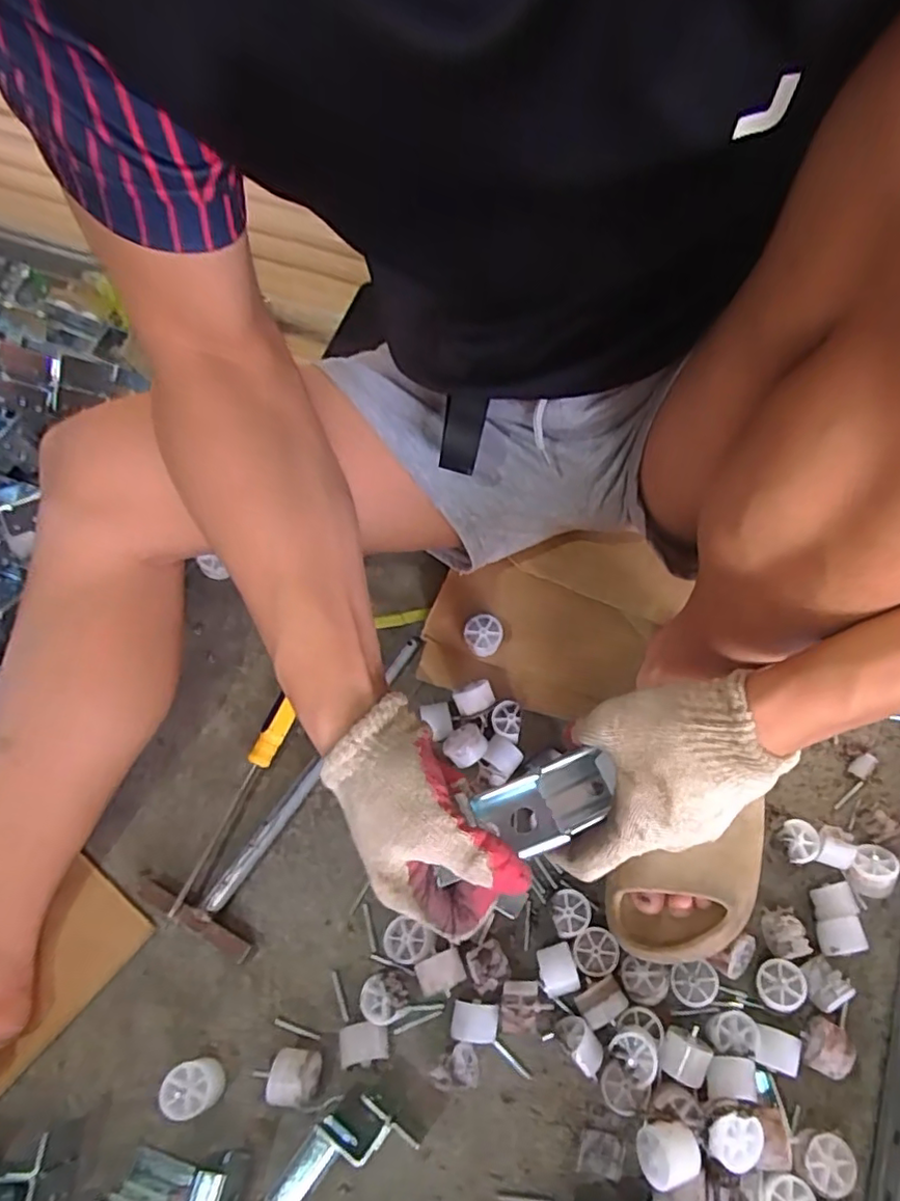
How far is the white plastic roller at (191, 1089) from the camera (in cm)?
44.1
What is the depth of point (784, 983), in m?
0.458
